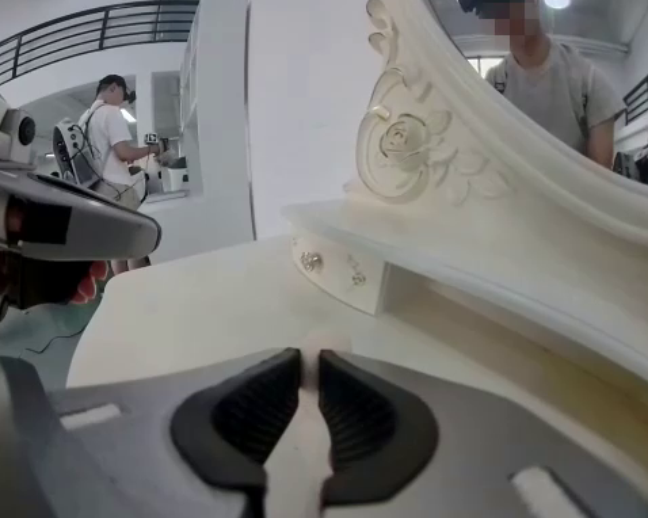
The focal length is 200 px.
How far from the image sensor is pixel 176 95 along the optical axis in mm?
1829

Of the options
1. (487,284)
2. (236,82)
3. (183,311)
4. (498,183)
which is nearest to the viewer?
(487,284)

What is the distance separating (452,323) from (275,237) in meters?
0.349

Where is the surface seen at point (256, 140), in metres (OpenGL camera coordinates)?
(-0.307, 0.550, -0.831)

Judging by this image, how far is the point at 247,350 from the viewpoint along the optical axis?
17.3 centimetres

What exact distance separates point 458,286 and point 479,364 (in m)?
0.101

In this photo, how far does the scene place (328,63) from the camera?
374 millimetres

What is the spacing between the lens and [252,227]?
3.685 ft

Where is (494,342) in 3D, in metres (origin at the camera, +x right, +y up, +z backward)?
(0.180, -0.089, -0.175)

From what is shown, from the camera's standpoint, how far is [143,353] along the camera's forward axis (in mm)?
150

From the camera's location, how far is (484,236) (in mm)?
196

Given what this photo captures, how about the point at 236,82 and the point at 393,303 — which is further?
the point at 236,82

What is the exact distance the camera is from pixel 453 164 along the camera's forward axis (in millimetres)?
202

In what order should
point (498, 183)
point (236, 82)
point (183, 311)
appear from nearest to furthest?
point (498, 183) → point (183, 311) → point (236, 82)

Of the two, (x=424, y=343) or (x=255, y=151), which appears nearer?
(x=424, y=343)

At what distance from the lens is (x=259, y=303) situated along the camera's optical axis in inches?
9.29

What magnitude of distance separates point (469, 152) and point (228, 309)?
1.070 ft

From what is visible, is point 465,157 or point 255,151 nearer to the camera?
point 465,157

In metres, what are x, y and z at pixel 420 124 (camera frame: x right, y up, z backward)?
(0.119, 0.161, -0.207)

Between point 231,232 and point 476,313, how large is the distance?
1122 millimetres

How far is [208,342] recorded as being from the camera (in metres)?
0.177

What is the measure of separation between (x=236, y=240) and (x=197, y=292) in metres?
0.922

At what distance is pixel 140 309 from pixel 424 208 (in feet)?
1.286
